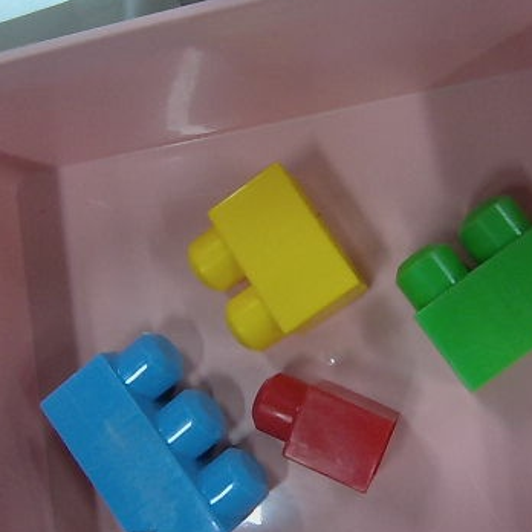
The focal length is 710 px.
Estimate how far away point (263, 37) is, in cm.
25.2
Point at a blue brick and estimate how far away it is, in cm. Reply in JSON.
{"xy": [141, 453], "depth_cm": 30.1}
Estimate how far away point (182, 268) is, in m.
0.337
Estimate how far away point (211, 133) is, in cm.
33.5
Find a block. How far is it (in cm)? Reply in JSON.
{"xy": [266, 239], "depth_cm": 29.6}
